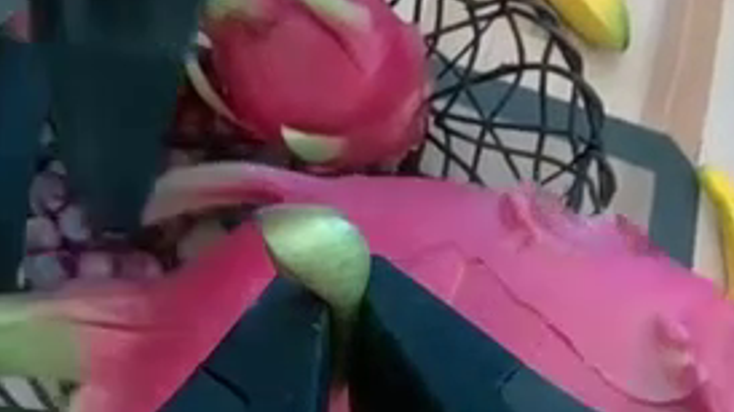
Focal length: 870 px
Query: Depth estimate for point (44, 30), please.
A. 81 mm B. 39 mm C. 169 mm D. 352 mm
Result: C.
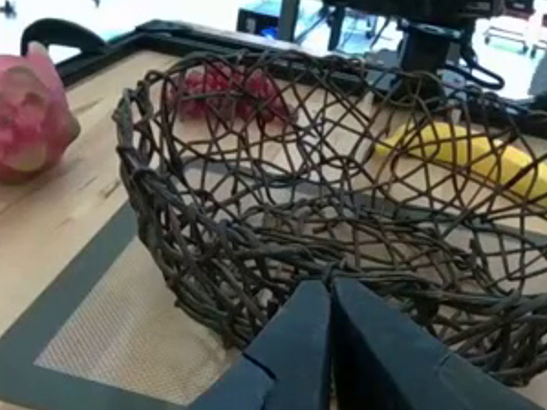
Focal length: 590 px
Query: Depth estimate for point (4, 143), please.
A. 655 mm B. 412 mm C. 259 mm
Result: B.
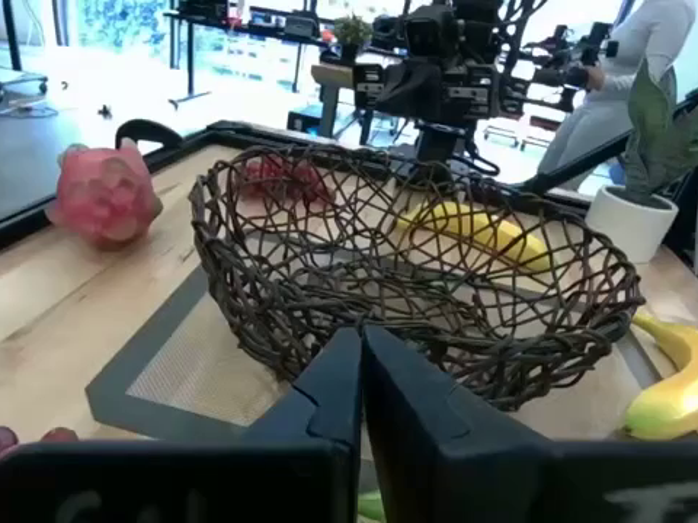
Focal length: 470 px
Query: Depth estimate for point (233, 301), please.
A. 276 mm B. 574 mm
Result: A.
